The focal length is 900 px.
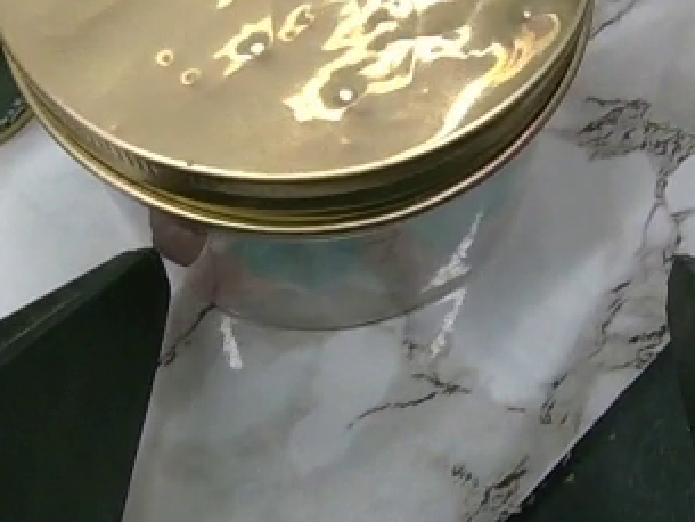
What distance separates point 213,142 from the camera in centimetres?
10.4

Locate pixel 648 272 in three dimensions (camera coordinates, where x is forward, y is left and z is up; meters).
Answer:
(0.167, -0.058, -0.002)

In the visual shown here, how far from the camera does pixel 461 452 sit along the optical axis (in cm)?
15.6

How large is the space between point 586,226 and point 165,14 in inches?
3.71

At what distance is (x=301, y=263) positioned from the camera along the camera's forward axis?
132 millimetres

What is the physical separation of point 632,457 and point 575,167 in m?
0.057

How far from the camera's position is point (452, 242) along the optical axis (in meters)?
0.168

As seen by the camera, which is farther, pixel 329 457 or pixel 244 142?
pixel 329 457

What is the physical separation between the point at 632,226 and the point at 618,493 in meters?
0.050

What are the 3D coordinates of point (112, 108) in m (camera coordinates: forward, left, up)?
(0.106, 0.027, 0.018)

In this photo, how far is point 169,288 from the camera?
0.162 meters

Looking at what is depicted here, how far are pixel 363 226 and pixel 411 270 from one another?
51 millimetres

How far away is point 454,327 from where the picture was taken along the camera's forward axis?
0.164 meters

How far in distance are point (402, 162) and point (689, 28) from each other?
11.5 cm

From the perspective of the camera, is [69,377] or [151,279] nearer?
[69,377]

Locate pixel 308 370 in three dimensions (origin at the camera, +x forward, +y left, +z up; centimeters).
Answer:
(16.2, 0.6, -1.9)

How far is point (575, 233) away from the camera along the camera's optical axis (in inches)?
6.69

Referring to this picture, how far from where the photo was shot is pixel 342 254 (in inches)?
5.17

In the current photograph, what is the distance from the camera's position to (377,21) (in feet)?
0.359

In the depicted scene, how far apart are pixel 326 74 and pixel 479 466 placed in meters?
0.079

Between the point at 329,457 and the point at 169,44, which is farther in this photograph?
the point at 329,457
